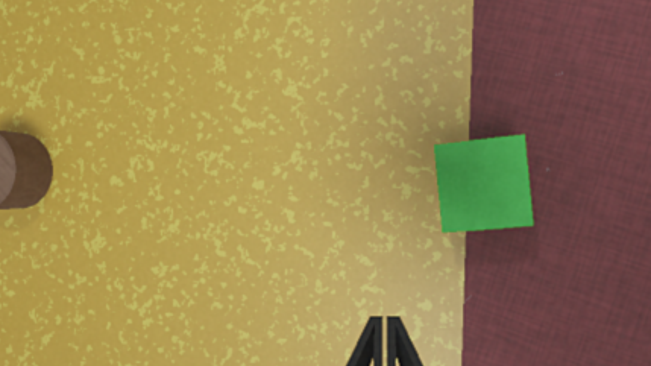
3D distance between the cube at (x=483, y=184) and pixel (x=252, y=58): 0.156 m.
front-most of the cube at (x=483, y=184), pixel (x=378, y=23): The cube at (x=483, y=184).
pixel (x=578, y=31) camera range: 0.271 m.
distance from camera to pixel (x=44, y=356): 0.359 m.
